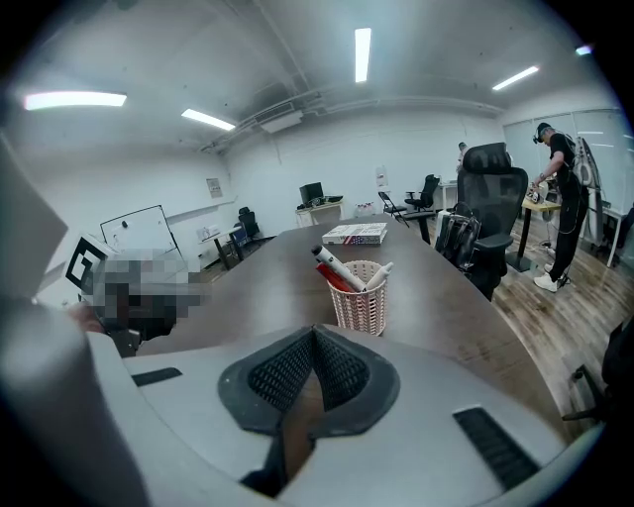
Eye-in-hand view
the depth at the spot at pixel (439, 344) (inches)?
6.4
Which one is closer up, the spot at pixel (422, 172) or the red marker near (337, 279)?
red marker near (337, 279)
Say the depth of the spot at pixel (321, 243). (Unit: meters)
0.696
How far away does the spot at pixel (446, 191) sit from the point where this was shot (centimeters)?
277.5
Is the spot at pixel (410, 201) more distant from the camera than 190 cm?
Yes
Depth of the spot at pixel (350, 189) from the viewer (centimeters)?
348.3
